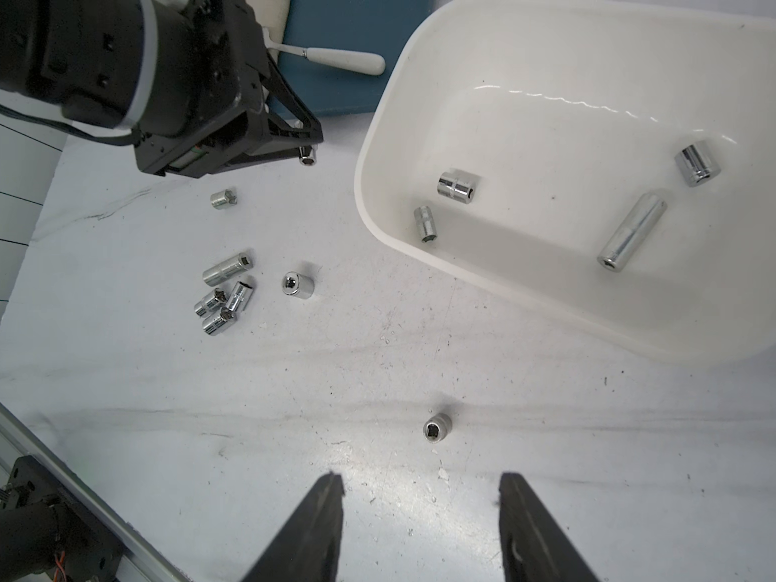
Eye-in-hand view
need to line up on the storage box at (567, 171), how much each way
Tell me briefly.
The move is 10.4 cm to the right and 5.7 cm up.
From the camera, how far is the storage box at (567, 171)? Tell me briefly.
Roughly 24.6 cm.
